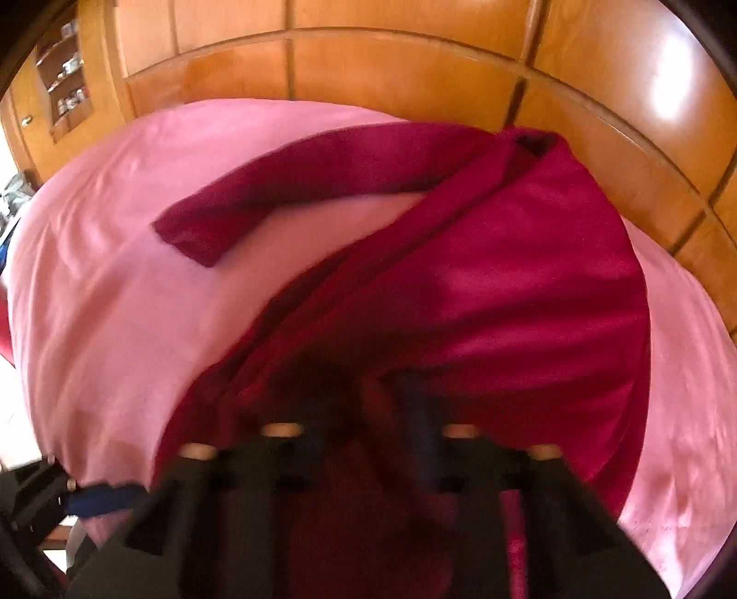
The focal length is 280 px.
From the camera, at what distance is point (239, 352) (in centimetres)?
14.1

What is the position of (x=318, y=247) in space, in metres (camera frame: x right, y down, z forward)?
(-0.035, -0.041, 0.191)

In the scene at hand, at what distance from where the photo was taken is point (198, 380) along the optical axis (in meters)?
0.134

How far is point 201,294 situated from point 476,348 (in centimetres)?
17.5

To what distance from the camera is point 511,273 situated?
14.9 cm

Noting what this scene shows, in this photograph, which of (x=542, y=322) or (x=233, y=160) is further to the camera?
(x=233, y=160)

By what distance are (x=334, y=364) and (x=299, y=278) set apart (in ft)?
0.209

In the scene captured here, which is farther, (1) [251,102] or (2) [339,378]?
(1) [251,102]

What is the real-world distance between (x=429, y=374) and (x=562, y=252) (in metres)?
0.122

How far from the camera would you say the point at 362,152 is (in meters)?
0.213

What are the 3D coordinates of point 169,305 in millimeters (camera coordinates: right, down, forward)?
(-139, 0, 162)

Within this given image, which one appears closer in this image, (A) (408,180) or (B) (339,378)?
(B) (339,378)

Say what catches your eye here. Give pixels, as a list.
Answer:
- wooden shelf (65, 84)

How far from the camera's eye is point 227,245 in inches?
7.26

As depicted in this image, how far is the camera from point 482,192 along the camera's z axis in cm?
16.9

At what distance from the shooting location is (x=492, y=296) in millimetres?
147

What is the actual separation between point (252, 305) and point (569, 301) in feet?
0.655

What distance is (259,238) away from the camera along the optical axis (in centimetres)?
19.3
